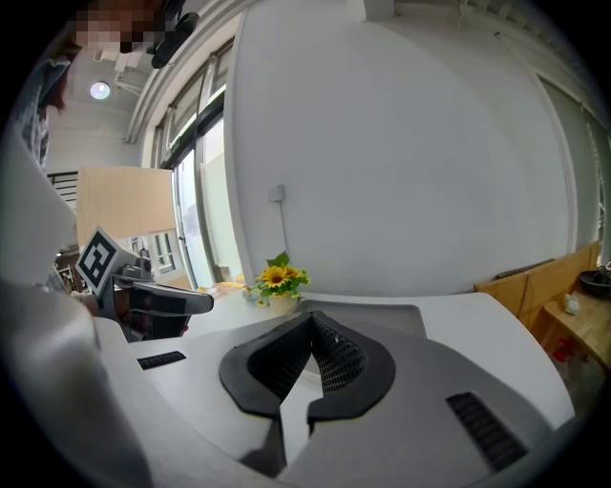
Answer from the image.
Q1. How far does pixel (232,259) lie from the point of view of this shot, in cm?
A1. 125.0

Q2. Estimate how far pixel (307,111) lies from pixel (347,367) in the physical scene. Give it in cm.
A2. 79.0

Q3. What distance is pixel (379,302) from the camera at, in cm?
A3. 38.9

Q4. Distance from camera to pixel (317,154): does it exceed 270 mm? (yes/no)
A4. yes

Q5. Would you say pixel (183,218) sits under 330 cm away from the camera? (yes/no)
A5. yes

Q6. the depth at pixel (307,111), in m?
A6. 0.512

